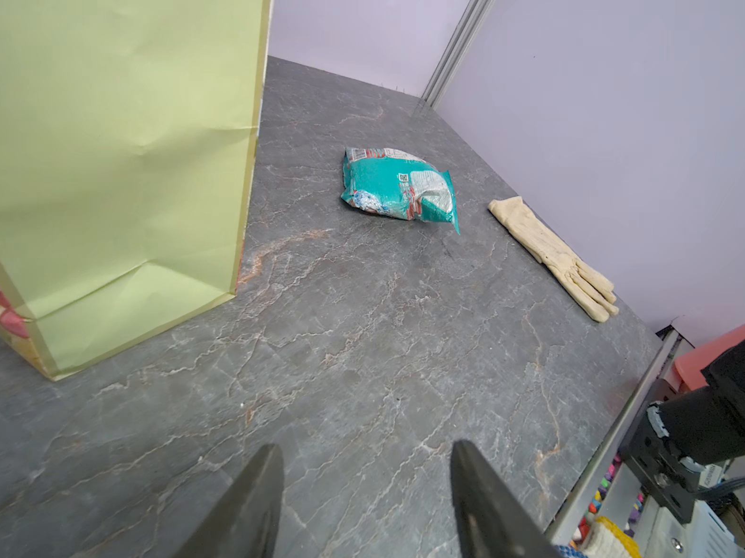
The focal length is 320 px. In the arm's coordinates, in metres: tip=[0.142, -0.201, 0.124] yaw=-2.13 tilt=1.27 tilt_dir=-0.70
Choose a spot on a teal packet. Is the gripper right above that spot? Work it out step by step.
Teal packet: at (395, 186)
Spot straight below the gripper: (266, 533)
Offset right in the picture ~ 0.083 m
Offset up in the picture ~ 0.315 m
Picture right, in the arm's axes = (cos(yaw), sin(yaw)) = (cos(-2.13), sin(-2.13)) = (-0.531, -0.848)
Picture up, in the arm's axes = (-sin(yaw), cos(yaw)) = (0.848, -0.531)
Move = offset right * picture right + offset up * picture up = 0.083 * (-0.531, -0.848) + 0.315 * (0.848, -0.531) = (0.223, -0.238) m
Goal = tip + move = (0.142, -0.201) + (0.223, -0.238) = (0.365, -0.439) m
Distance to move = sqrt(0.223**2 + (-0.238)**2) = 0.326 m
Lined up (within 0.02 m)? 0.326 >= 0.02, so no
